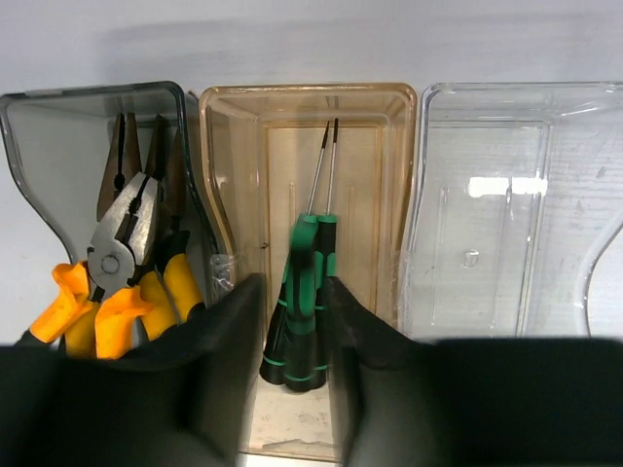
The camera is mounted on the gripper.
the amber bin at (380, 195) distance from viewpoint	20.2 cm.
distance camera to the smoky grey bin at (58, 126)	17.5 cm.
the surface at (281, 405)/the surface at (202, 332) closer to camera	The surface at (202, 332).
